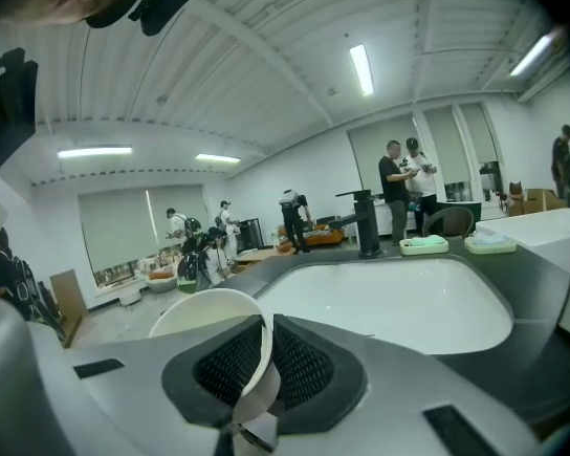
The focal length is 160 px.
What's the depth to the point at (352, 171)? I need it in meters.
Maybe 3.486 m.
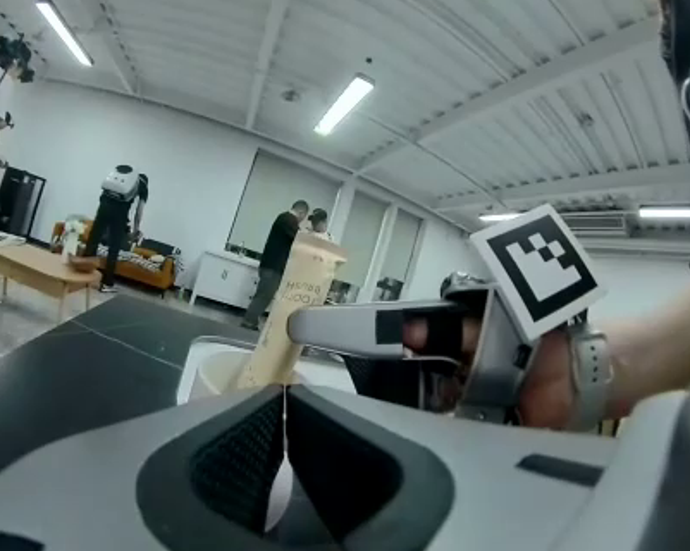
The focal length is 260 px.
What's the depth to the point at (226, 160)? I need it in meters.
Maybe 3.396 m.
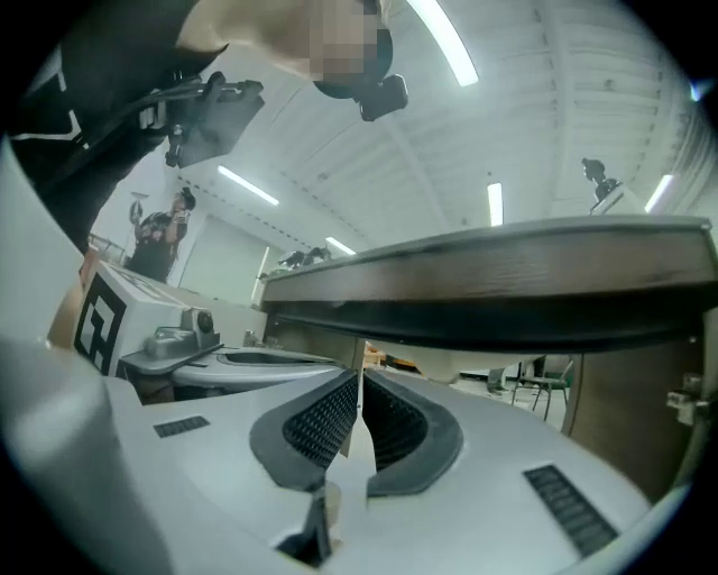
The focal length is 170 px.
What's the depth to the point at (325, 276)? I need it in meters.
Maybe 0.263 m.
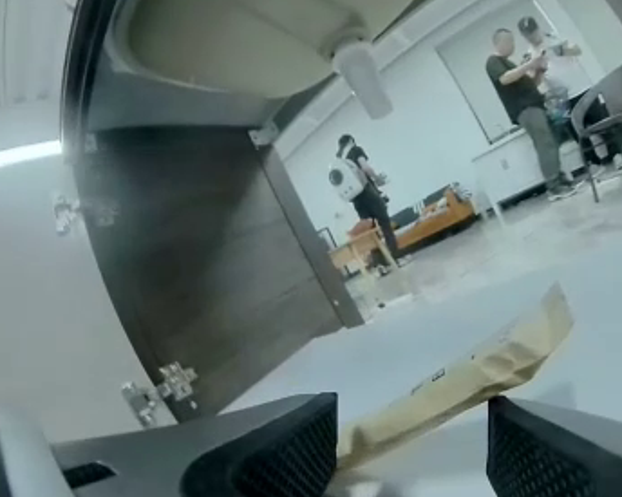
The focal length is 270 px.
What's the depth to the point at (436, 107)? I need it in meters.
Maybe 3.336 m.
